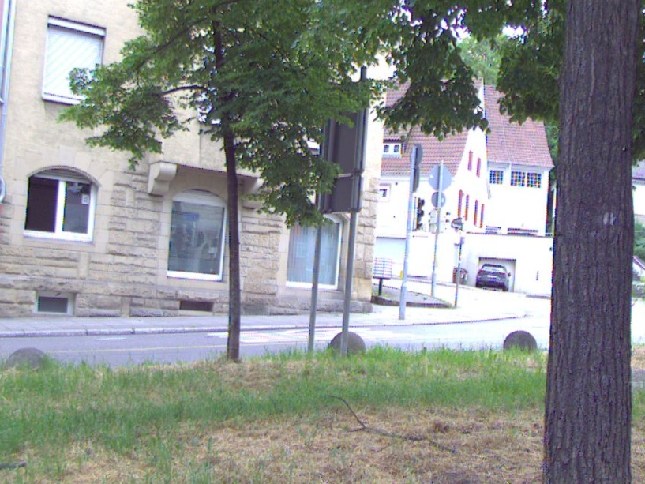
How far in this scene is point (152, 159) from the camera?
1789cm

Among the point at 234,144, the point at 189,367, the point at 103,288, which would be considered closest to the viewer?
the point at 189,367

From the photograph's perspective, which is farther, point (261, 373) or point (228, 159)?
point (228, 159)

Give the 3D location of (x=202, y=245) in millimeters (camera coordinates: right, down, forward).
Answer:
(-3096, 94, 19868)

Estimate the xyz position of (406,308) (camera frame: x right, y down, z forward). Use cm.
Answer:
(228, 177, 2144)

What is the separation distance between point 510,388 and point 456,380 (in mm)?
539

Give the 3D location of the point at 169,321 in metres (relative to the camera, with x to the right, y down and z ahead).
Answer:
(-3.22, 1.61, 16.13)

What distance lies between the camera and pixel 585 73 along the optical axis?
414cm

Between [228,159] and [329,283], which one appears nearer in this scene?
[228,159]

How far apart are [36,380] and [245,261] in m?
13.4

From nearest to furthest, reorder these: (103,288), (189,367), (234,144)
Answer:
1. (189,367)
2. (234,144)
3. (103,288)

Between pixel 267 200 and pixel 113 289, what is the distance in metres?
10.2

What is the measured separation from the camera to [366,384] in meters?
6.55

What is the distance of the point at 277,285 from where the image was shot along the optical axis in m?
20.3

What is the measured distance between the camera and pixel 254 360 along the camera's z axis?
804cm

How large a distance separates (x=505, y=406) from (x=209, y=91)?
424 centimetres

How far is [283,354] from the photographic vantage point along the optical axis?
9.14 meters

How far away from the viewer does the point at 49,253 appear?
1717 centimetres

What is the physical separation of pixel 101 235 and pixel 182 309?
2.61 metres

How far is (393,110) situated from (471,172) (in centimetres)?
4686

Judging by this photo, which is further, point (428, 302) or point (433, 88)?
point (428, 302)

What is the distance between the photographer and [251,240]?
65.1 feet

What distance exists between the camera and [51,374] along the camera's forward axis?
6.50 meters
